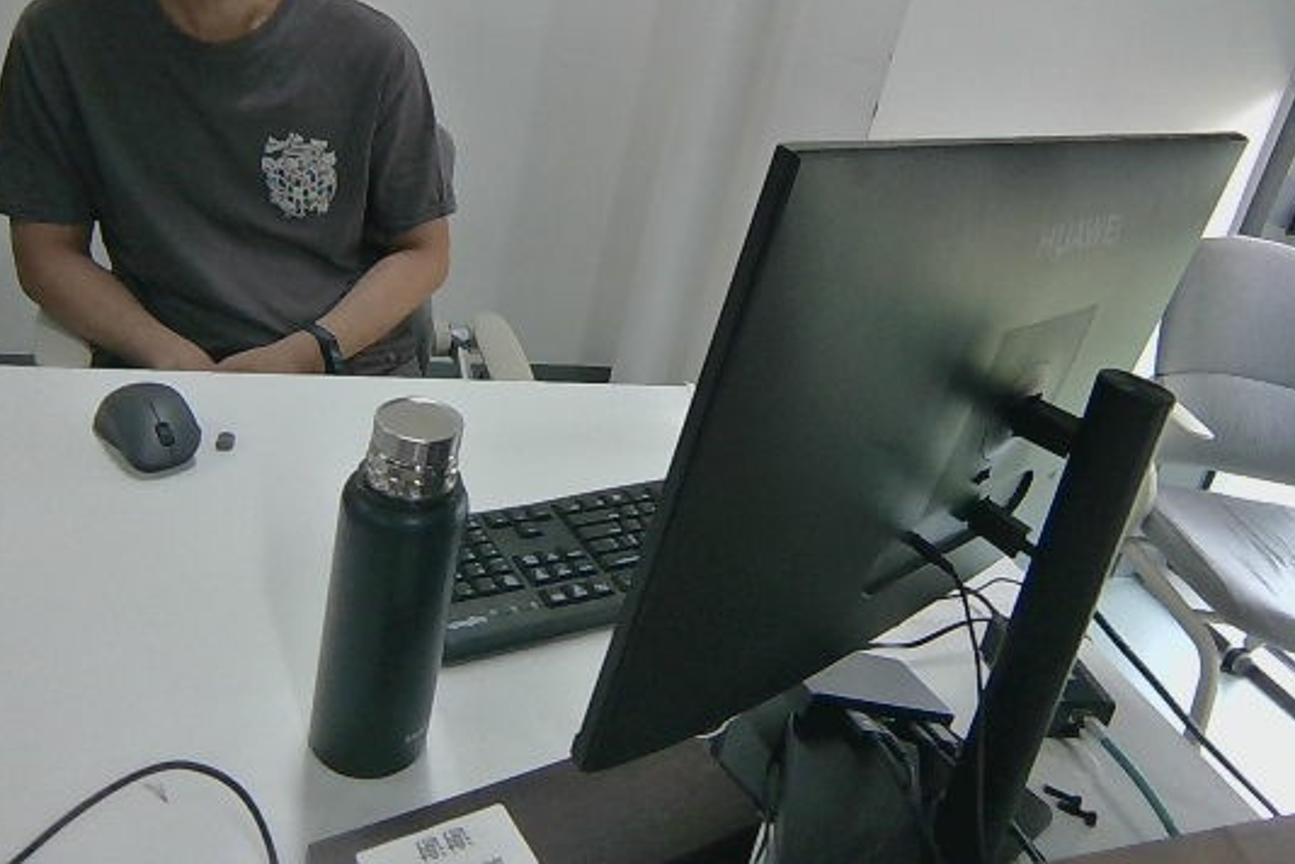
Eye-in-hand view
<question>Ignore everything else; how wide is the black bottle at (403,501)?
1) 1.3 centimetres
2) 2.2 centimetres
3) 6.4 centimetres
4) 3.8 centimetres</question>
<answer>3) 6.4 centimetres</answer>
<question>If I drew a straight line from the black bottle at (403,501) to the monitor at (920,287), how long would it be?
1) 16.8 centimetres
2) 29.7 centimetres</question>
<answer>2) 29.7 centimetres</answer>
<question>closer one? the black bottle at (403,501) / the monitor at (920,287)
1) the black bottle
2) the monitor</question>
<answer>2) the monitor</answer>
